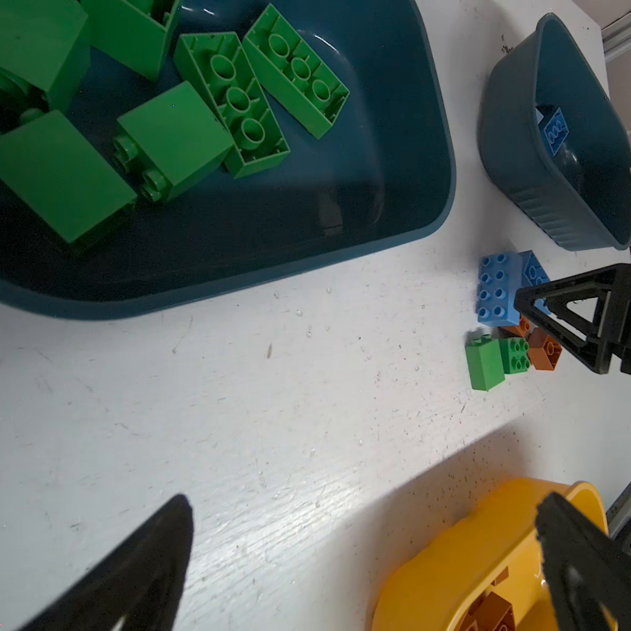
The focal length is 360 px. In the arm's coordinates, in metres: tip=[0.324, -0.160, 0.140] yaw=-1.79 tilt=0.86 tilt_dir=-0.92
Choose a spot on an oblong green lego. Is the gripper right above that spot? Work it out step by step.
Oblong green lego: at (298, 77)
Going straight down, the gripper lands at: (219, 437)
Offset right in the picture ≈ 0.027 m
Offset up in the picture ≈ 0.198 m
Picture right, in the arm's axes = (cos(yaw), sin(yaw)) = (cos(-1.79), sin(-1.79)) = (-0.217, -0.976)
Picture up, in the arm's axes = (-sin(yaw), cos(yaw)) = (0.976, -0.217)
Move = offset right × picture right + offset up × picture up = 0.027 × (-0.217, -0.976) + 0.198 × (0.976, -0.217) = (0.187, -0.069) m
Goal = tip + move = (0.324, -0.160) + (0.187, -0.069) = (0.511, -0.229) m
Length of the move = √(0.187² + (-0.069)²) = 0.199 m
Lined up (within 0.02 m)? 0.199 ≥ 0.02, so no
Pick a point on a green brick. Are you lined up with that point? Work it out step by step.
Green brick: at (14, 47)
Going straight down, the gripper lands at: (219, 437)
Offset right in the picture ≈ -0.092 m
Offset up in the picture ≈ 0.145 m
Picture right, in the arm's axes = (cos(yaw), sin(yaw)) = (cos(-1.79), sin(-1.79)) = (-0.217, -0.976)
Picture up, in the arm's axes = (-sin(yaw), cos(yaw)) = (0.976, -0.217)
Move = offset right × picture right + offset up × picture up = -0.092 × (-0.217, -0.976) + 0.145 × (0.976, -0.217) = (0.161, 0.058) m
Goal = tip + move = (0.324, -0.160) + (0.161, 0.058) = (0.485, -0.102) m
Length of the move = √(0.161² + 0.058²) = 0.171 m
Lined up (within 0.02 m)? 0.171 ≥ 0.02, so no
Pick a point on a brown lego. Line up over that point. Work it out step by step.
Brown lego: at (540, 358)
Going straight down, the gripper lands at: (219, 437)
Offset right in the picture ≈ 0.319 m
Offset up in the picture ≈ 0.041 m
Picture right, in the arm's axes = (cos(yaw), sin(yaw)) = (cos(-1.79), sin(-1.79)) = (-0.217, -0.976)
Picture up, in the arm's axes = (-sin(yaw), cos(yaw)) = (0.976, -0.217)
Move = offset right × picture right + offset up × picture up = 0.319 × (-0.217, -0.976) + 0.041 × (0.976, -0.217) = (-0.029, -0.320) m
Goal = tip + move = (0.324, -0.160) + (-0.029, -0.320) = (0.295, -0.480) m
Length of the move = √((-0.029)² + (-0.320)²) = 0.321 m
Lined up before the move (within 0.02 m)? 0.321 ≥ 0.02, so no
